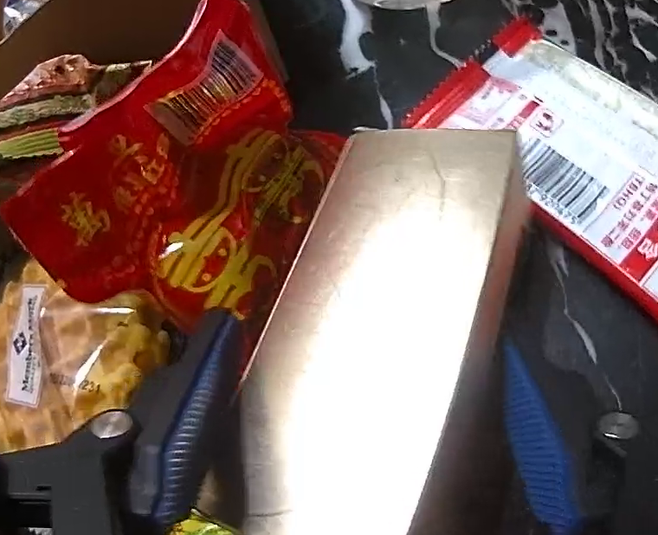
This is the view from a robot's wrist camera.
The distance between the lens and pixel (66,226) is 12 cm.
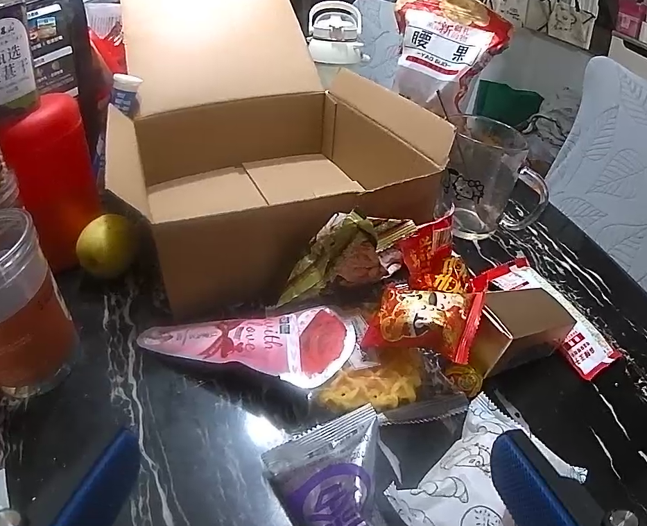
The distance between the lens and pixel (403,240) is 29 cm.
